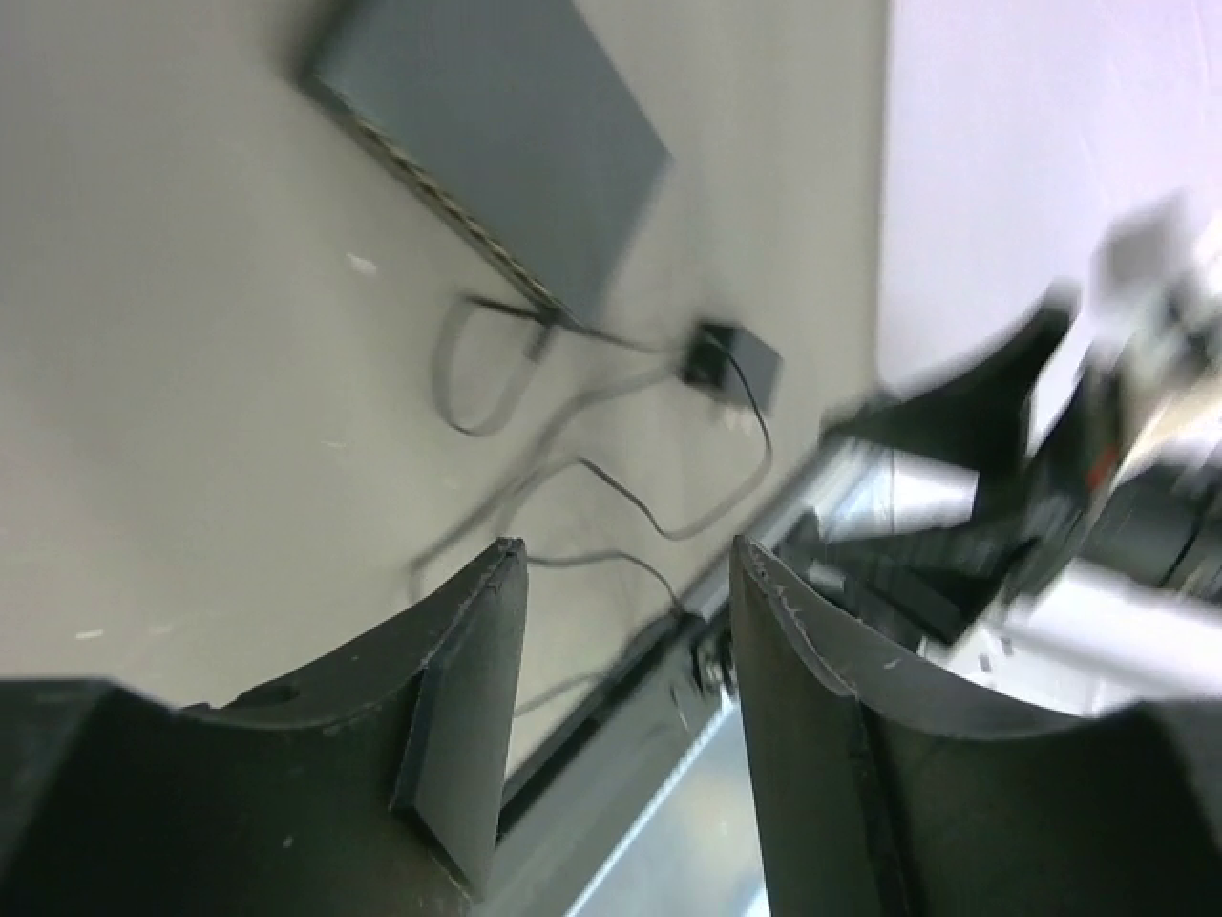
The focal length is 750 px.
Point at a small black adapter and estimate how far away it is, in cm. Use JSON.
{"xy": [718, 342], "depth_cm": 46.8}
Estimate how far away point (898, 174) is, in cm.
66.9
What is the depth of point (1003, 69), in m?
0.607
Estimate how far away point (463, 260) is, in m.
0.321
